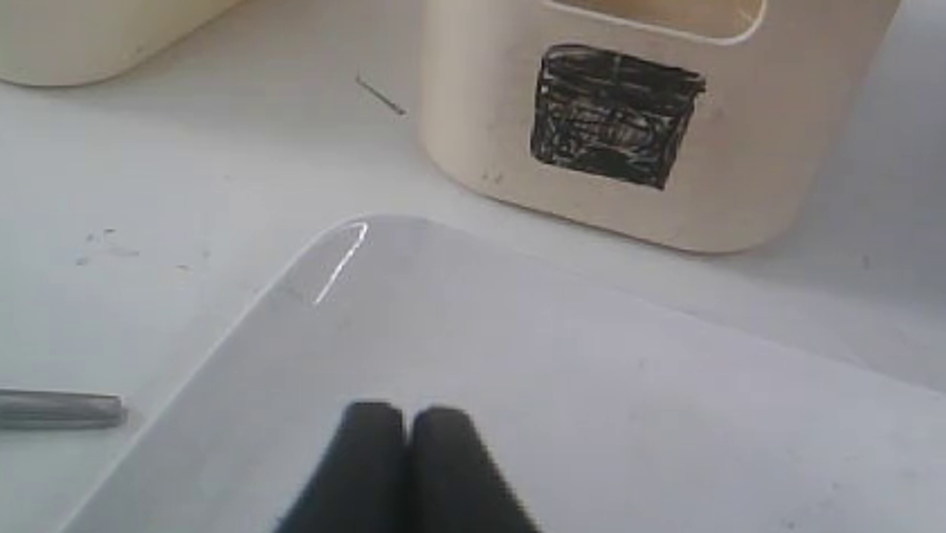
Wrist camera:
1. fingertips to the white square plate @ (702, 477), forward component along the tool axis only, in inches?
around 7.1 inches
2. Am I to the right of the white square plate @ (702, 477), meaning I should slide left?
nope
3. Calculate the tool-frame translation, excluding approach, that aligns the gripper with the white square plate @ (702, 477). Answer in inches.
3.6 inches to the right / 5.0 inches down
